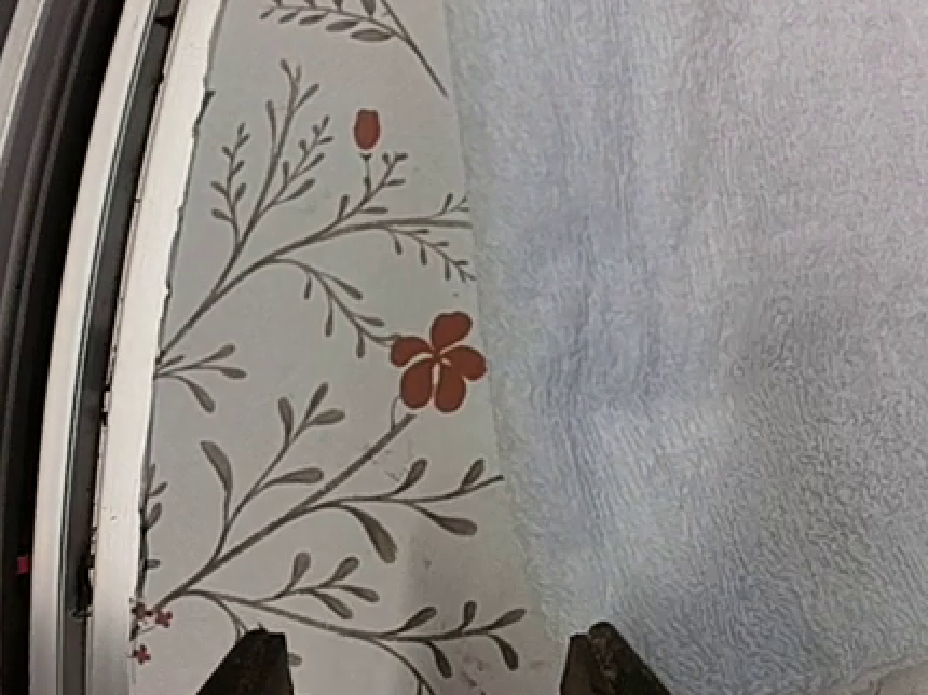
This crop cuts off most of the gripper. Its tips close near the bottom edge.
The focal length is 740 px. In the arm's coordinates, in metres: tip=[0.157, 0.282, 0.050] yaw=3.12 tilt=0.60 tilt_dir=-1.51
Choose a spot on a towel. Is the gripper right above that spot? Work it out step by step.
Towel: pixel (782, 115)
Going straight down, the gripper lands at: (440, 589)
Gap right in the image ~ 0.071 m
Gap up in the image ~ 0.089 m
Image right, in the arm's axes = (cos(yaw), sin(yaw)) = (cos(3.12), sin(3.12)) = (-1.000, 0.022)
Image up, in the arm's axes = (-sin(yaw), cos(yaw)) = (-0.022, -1.000)
Move = gap right * image right + gap up * image up = 0.071 * (-1.000, 0.022) + 0.089 * (-0.022, -1.000) = (-0.073, -0.087) m
Target = tip + move = (0.157, 0.282) + (-0.073, -0.087) = (0.084, 0.195) m
Length of the move = sqrt((-0.073)**2 + (-0.087)**2) = 0.114 m
Lined up (within 0.02 m)? 0.114 >= 0.02, so no
